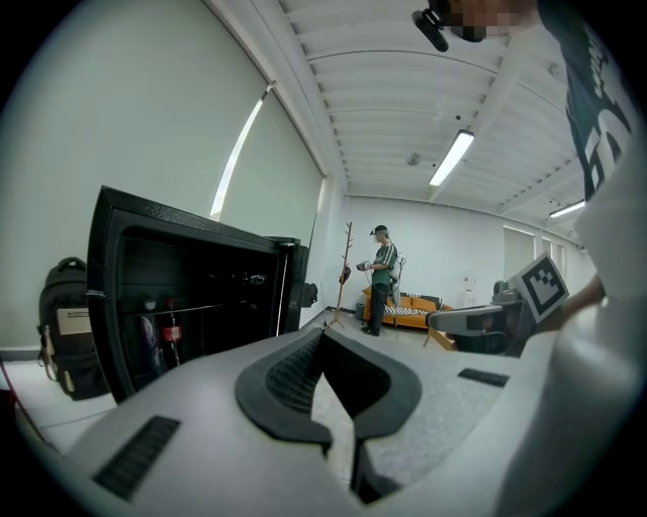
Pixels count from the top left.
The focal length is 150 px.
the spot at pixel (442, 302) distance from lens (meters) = 2.77
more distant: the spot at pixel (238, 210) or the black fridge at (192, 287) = spot at pixel (238, 210)
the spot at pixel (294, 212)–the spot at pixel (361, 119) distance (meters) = 1.55
